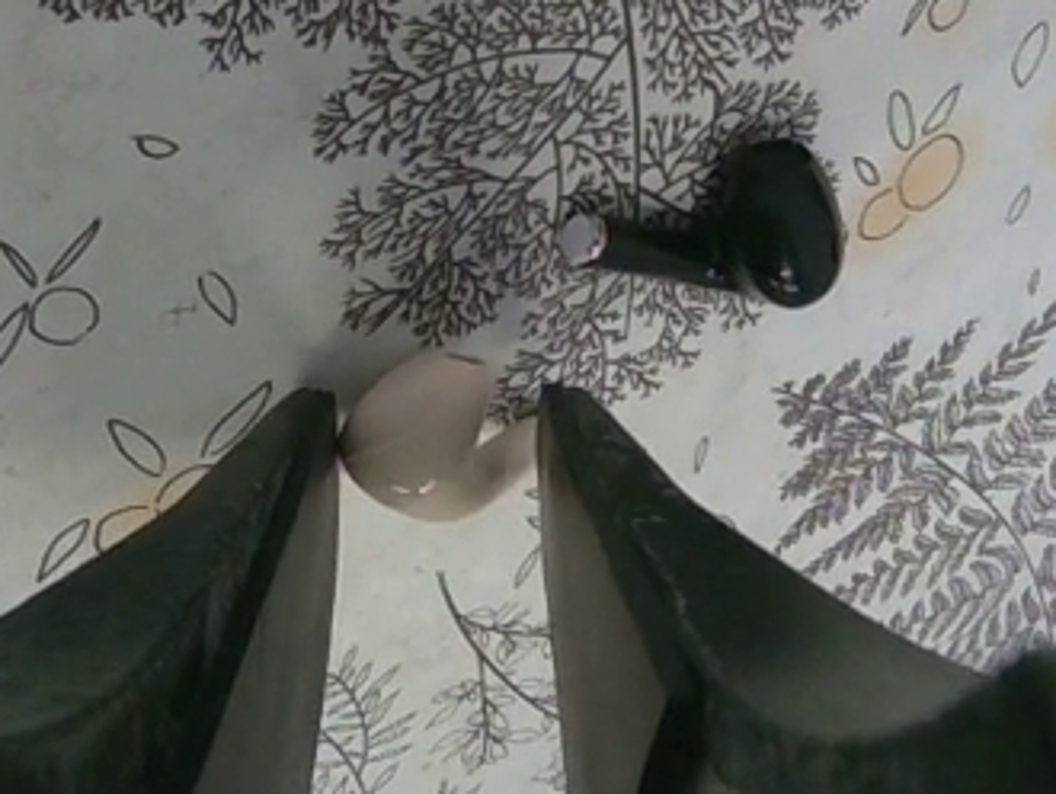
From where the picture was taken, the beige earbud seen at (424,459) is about 153 millimeters away.
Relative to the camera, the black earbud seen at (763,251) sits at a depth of 151 millimeters.
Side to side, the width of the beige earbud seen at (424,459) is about 16 millimeters.
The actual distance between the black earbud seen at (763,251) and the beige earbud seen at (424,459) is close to 44 millimeters.
